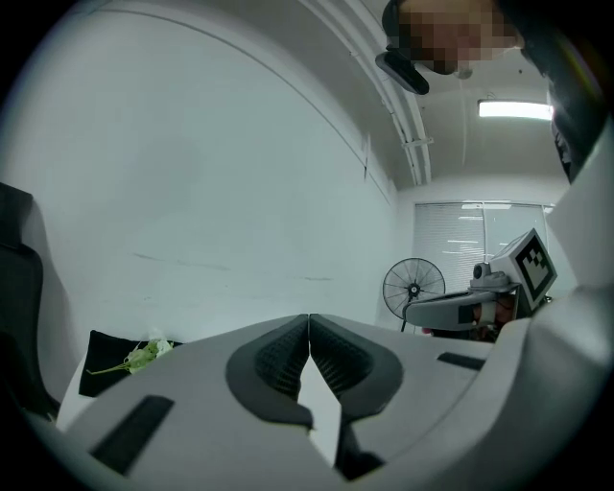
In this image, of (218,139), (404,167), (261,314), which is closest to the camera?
(218,139)

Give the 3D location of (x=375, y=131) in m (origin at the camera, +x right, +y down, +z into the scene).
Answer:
(0.899, -1.482, 1.506)

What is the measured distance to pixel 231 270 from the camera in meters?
0.512

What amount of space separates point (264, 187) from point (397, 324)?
2267 mm

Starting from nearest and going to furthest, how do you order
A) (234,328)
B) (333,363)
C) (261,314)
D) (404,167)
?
(333,363)
(234,328)
(261,314)
(404,167)

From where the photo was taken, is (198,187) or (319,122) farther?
(319,122)

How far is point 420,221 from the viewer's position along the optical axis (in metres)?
1.811

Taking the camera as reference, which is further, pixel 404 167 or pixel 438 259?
pixel 404 167

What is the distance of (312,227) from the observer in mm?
794

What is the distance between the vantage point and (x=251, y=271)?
56.9 centimetres

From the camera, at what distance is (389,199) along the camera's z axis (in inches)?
69.32

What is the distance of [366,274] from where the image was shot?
1332mm

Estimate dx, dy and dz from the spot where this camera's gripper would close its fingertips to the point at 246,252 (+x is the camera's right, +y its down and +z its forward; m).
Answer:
(-0.246, -0.025, 0.439)

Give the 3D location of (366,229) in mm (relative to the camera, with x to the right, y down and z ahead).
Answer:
(560, -147, 1288)

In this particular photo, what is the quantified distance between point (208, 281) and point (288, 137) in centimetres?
74.3

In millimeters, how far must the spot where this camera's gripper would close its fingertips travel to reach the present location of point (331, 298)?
920

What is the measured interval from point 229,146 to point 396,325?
2484mm

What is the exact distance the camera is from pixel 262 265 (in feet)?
1.972

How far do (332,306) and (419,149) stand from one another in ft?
6.718

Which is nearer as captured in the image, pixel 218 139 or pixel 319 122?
pixel 218 139

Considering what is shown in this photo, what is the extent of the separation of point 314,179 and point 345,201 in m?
0.341

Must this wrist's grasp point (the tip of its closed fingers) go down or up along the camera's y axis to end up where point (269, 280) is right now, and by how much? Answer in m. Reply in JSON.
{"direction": "down", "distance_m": 0.103}

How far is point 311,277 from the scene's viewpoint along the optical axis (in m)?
0.811

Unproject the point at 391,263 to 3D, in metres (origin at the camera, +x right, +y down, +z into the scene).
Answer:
(1.273, 0.266, 1.985)

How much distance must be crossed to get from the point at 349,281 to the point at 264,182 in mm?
934

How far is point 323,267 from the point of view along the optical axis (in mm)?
883

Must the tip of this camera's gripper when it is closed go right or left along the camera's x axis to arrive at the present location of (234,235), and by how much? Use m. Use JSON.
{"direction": "left", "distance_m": 0.277}
